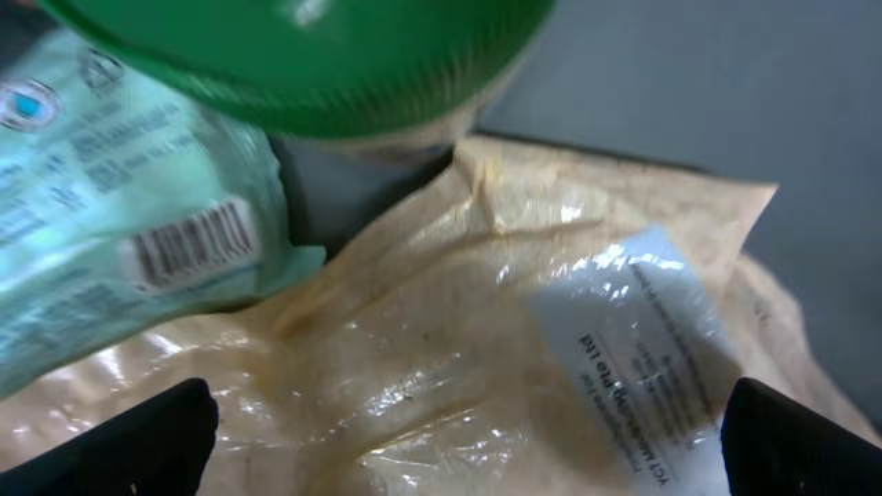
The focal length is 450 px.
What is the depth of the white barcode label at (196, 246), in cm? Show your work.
Actual span ≈ 3.0 cm
Edges: (127, 272), (254, 226)
Apparent span = √((254 - 127)² + (272 - 226)²) = 135 px
Depth = focal length · actual span / apparent span = 450 · 3.0 / 135 = 10.0 cm
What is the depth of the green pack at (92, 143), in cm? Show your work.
Actual span ≈ 7.0 cm
Edges: (51, 35), (160, 320)
Apparent span = √((160 - 51)² + (320 - 35)²) = 305 px
Depth = focal length · actual span / apparent span = 450 · 7.0 / 305 = 10.3 cm
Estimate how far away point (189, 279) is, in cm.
10.5
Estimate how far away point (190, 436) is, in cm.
7.8
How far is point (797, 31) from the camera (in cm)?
12.0
